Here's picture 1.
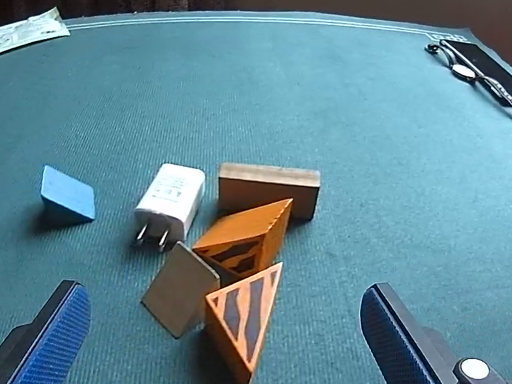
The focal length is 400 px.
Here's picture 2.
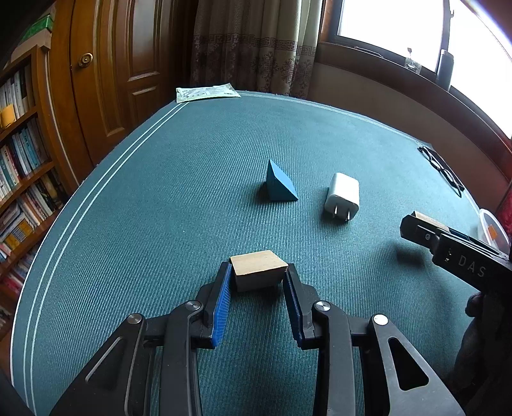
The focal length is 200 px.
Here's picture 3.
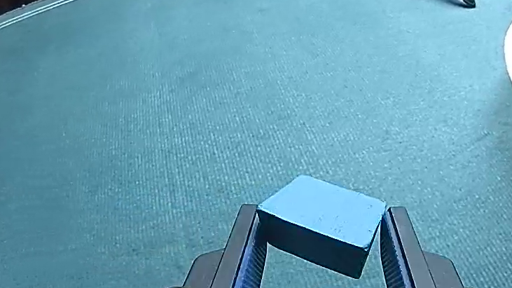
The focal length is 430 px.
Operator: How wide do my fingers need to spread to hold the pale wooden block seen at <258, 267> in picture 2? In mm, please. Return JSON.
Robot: {"answer_mm": 33}
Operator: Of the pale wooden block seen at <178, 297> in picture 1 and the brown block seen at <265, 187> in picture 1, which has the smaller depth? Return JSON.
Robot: {"answer": "pale wooden block"}
